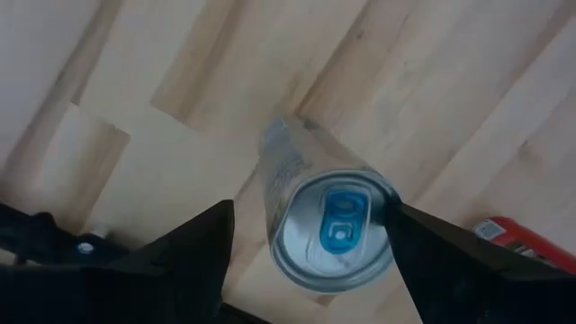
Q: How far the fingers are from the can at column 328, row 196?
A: Roughly 0.3 in.
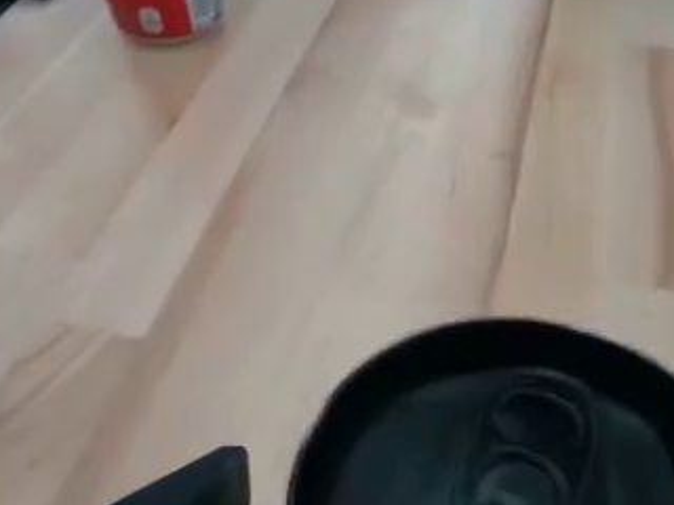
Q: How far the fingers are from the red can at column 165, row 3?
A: Roughly 14.9 in.
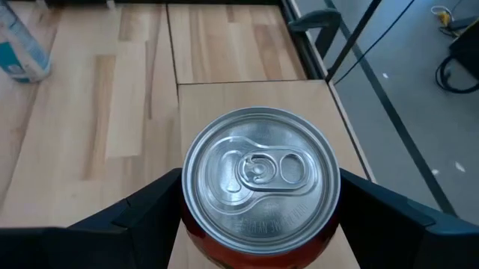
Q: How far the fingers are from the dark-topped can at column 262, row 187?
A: Roughly 1.1 in.
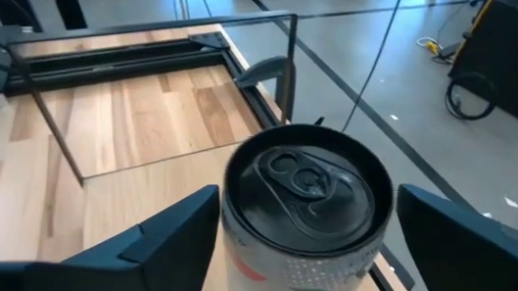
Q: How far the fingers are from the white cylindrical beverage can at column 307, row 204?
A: Roughly 0.5 in.
